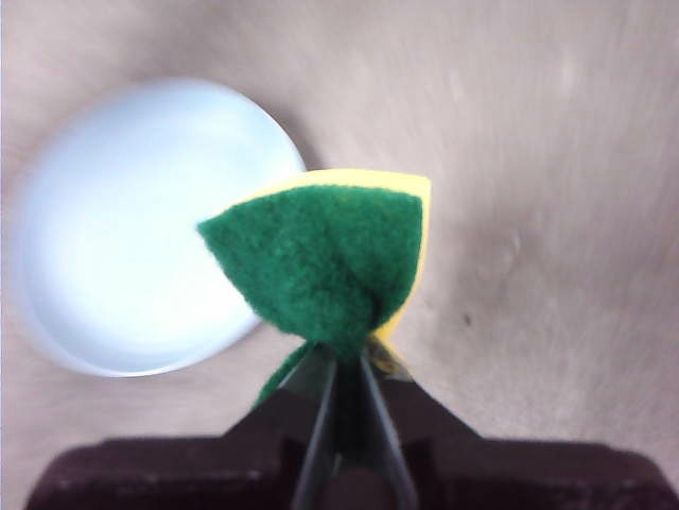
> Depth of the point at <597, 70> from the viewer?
approx. 325 mm
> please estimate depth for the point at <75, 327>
approx. 303 mm
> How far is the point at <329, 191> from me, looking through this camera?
approx. 133 mm
